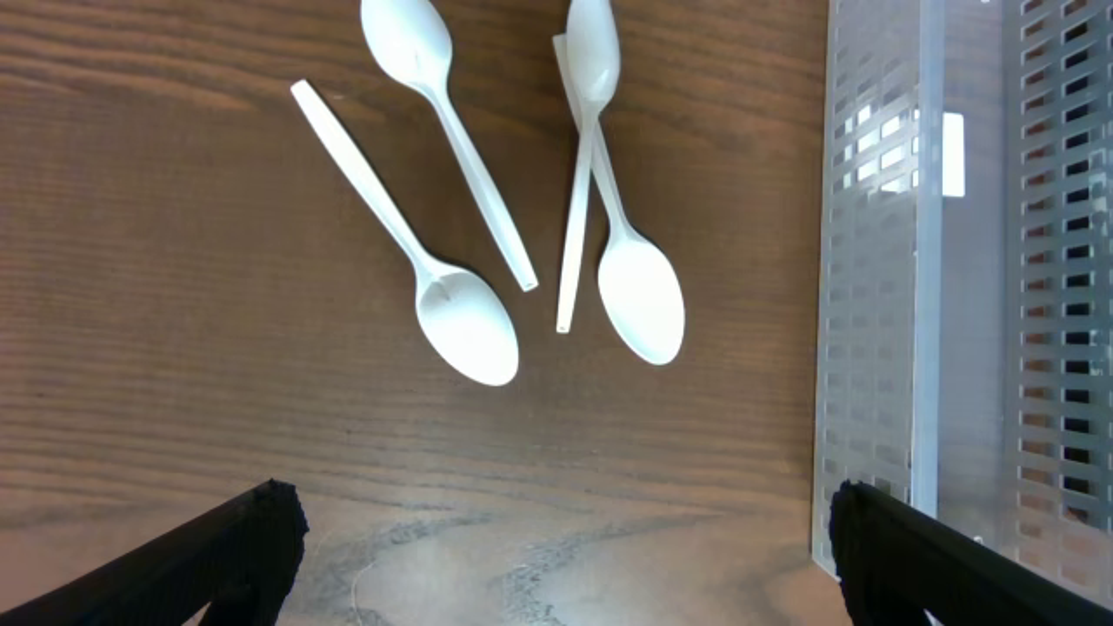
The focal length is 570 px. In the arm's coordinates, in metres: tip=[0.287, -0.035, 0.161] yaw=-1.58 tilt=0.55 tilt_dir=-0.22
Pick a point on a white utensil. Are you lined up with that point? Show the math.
White utensil: pixel (461, 313)
Where the gripper would land: (510, 416)
Error right in the picture ≈ -0.022 m
Error up in the picture ≈ 0.048 m
Picture right, in the arm's axes = (cos(yaw), sin(yaw)) = (cos(-1.58), sin(-1.58)) = (-0.009, -1.000)
Picture up, in the arm's axes = (-sin(yaw), cos(yaw)) = (1.000, -0.009)
Move = error right * picture right + error up * picture up = -0.022 * (-0.009, -1.000) + 0.048 * (1.000, -0.009) = (0.048, 0.022) m
New position = tip + move = (0.287, -0.035) + (0.048, 0.022) = (0.335, -0.013) m
Distance to move = sqrt(0.048^2 + 0.022^2) = 0.053 m
Lined up (within 0.02 m)? 0.053 >= 0.02, so no
